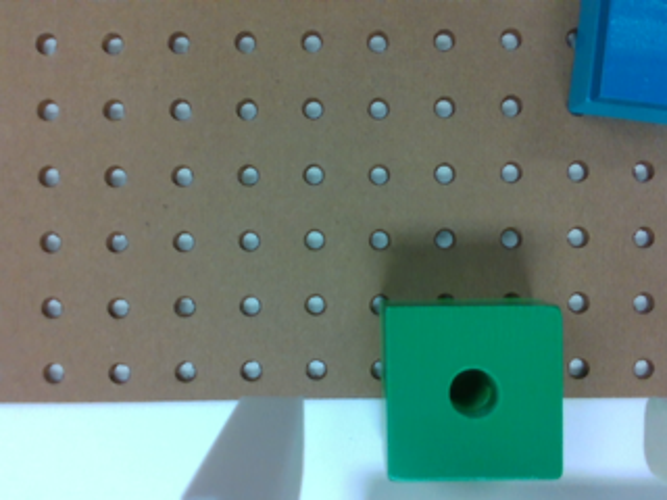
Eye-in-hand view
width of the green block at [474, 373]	2.3 in
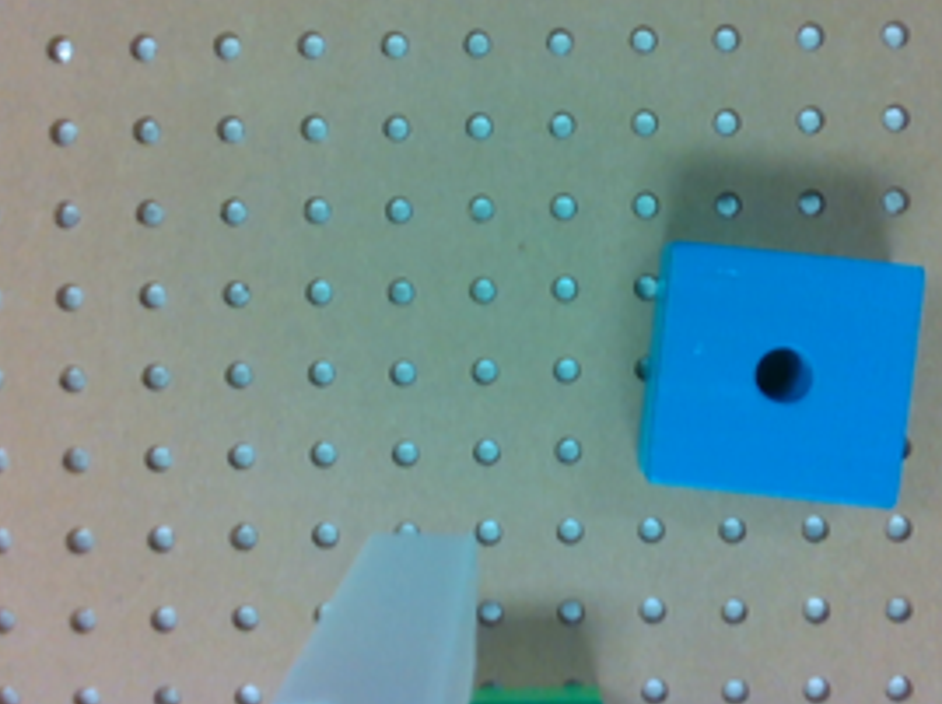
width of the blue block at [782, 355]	2.8 in
